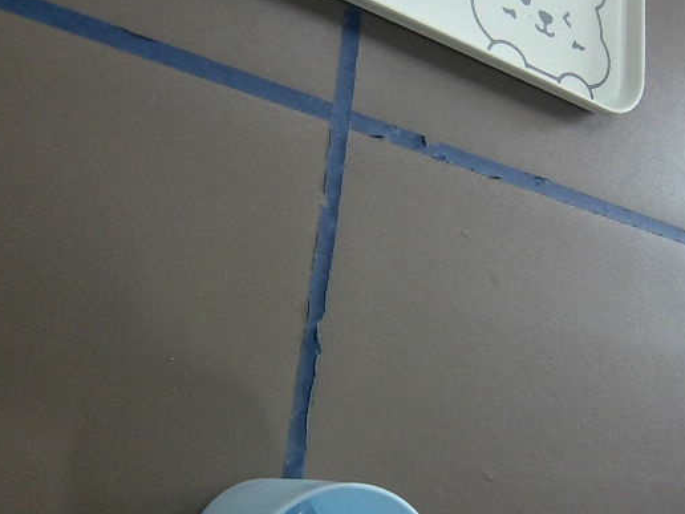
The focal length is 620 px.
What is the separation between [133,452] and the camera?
0.767 feet

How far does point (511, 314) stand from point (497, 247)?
37 mm

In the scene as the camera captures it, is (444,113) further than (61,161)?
Yes

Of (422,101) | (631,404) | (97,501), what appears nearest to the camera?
(97,501)

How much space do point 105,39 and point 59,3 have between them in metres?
0.021

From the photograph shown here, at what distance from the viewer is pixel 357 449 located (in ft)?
0.903

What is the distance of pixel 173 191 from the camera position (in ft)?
0.846

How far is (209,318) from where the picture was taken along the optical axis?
25.6 cm

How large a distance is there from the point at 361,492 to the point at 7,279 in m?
0.146

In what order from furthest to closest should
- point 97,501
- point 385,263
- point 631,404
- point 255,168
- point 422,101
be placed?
point 631,404, point 422,101, point 385,263, point 255,168, point 97,501

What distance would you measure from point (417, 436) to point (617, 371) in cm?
14.6

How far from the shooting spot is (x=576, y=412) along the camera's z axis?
1.112 feet

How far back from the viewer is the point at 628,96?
0.395 m

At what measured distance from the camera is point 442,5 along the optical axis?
0.339 meters

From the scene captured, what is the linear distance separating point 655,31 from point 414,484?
353 mm

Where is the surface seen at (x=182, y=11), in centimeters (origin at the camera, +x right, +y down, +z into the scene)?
(-6.9, -10.6, 27.3)

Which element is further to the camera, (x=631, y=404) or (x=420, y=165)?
(x=631, y=404)

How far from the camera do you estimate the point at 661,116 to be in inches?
16.44

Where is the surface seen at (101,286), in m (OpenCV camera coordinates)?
(-0.092, 0.011, 0.239)

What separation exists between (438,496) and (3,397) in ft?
0.627

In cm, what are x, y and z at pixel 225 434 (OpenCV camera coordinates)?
(-4.8, 7.2, 25.0)

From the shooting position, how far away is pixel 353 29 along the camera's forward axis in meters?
0.312

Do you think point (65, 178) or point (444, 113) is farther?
point (444, 113)
